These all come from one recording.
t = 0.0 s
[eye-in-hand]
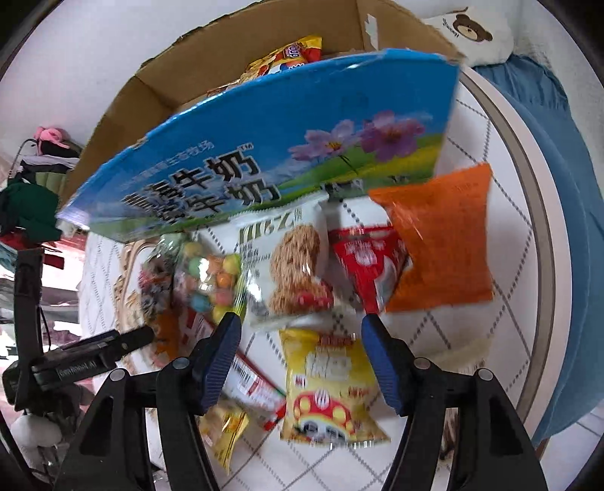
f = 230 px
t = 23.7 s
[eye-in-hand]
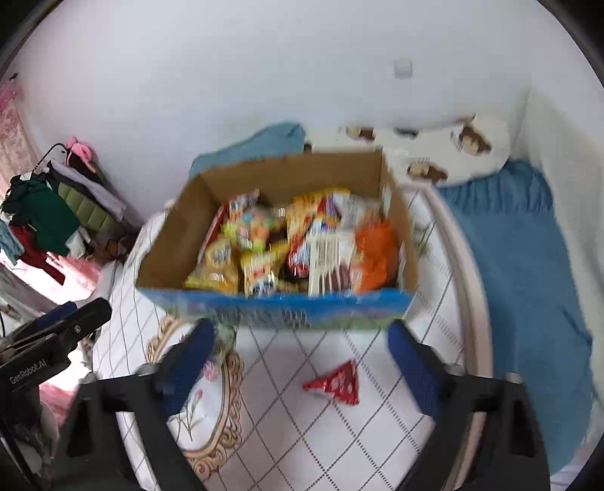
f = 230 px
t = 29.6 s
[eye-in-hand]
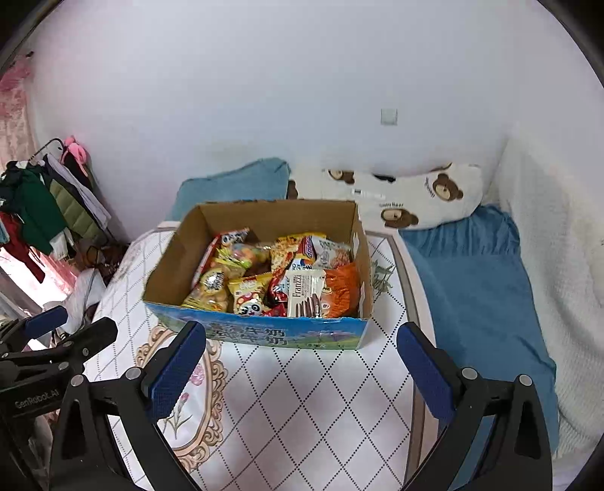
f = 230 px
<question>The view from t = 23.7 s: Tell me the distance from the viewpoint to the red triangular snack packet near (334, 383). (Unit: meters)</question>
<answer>0.232 metres.</answer>
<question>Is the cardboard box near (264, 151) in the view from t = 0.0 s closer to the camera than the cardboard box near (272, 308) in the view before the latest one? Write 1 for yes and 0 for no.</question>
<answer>1</answer>
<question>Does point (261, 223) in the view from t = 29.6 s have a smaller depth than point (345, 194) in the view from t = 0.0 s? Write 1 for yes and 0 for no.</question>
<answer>0</answer>
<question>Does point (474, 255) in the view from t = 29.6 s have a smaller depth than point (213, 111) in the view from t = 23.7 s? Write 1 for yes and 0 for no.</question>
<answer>1</answer>
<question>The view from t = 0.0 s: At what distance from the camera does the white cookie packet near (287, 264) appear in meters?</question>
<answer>0.149 metres.</answer>
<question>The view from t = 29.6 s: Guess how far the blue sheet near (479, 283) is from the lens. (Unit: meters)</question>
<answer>0.679 metres.</answer>
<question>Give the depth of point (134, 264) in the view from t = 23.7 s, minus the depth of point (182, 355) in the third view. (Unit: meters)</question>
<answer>0.362 metres.</answer>
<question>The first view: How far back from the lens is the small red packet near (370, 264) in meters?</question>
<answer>0.146 metres.</answer>
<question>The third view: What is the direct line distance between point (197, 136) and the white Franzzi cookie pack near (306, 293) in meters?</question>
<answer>1.109 metres.</answer>
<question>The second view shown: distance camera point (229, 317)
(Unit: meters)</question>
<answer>0.275 metres.</answer>
